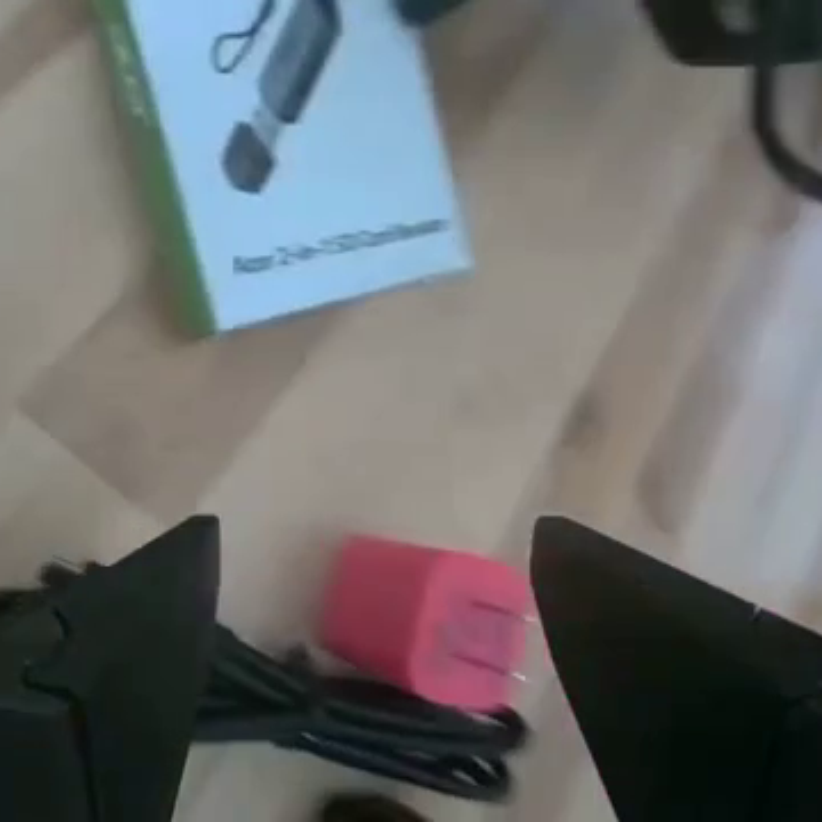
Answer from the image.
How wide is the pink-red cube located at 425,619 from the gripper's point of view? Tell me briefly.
Somewhere near 0.032 metres.
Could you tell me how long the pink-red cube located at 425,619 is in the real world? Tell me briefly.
Estimated 0.050 metres.
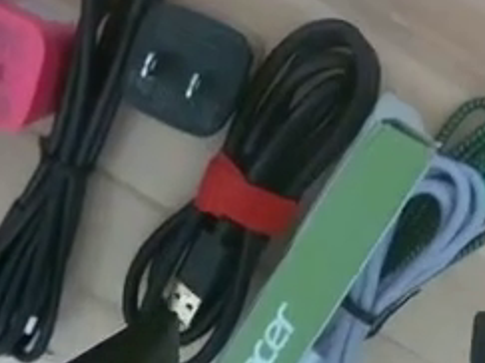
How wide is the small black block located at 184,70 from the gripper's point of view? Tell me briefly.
Somewhere near 0.031 metres.
